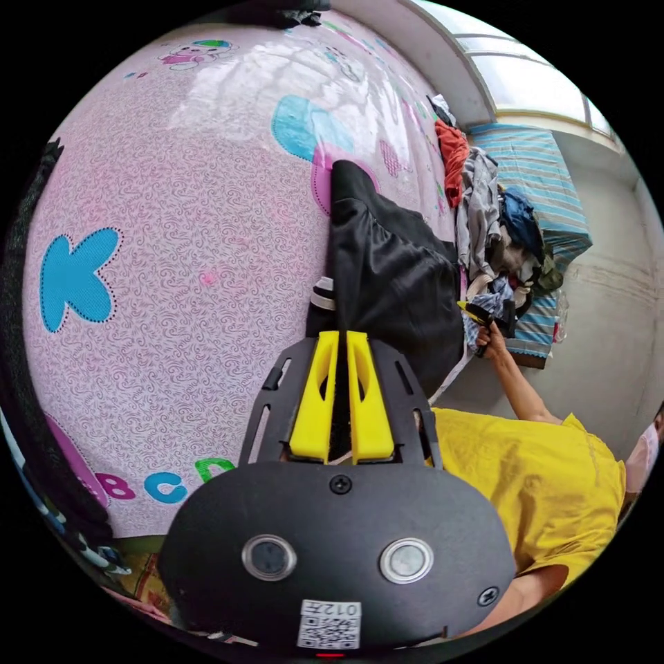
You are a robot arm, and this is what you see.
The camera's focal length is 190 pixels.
Operator: Tell me the distance from the viewpoint to the surface at (277, 294). A rough figure will do.
Robot: 21 centimetres
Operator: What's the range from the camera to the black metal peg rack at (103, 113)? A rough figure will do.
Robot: no black metal peg rack in view
Operator: Camera-to-pink patterned bed sheet at (194, 263) range? A rough figure will do.
Robot: 15 centimetres
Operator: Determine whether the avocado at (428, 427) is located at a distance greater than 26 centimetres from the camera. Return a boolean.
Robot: not visible
